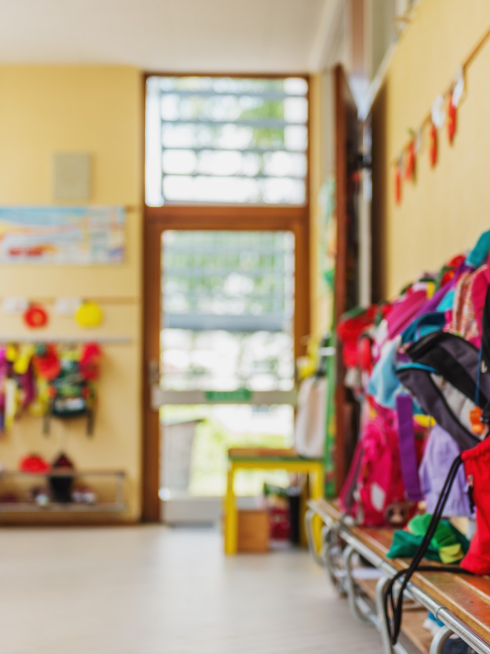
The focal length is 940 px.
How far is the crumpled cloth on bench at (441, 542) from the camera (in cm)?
298.8
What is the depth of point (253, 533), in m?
6.121
